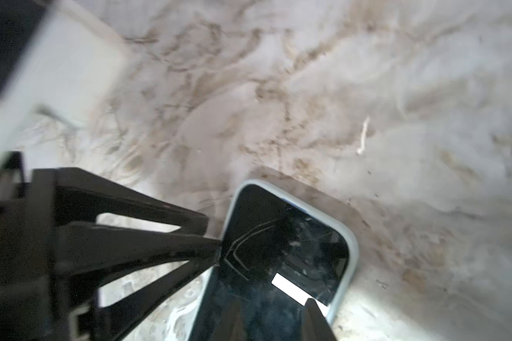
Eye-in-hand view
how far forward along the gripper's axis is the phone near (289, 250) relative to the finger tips Around 1.6 inches to go.
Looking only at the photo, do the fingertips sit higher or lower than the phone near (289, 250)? In the photo, the fingertips appear lower than the phone near (289, 250).
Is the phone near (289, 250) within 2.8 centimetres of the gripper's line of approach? Yes.
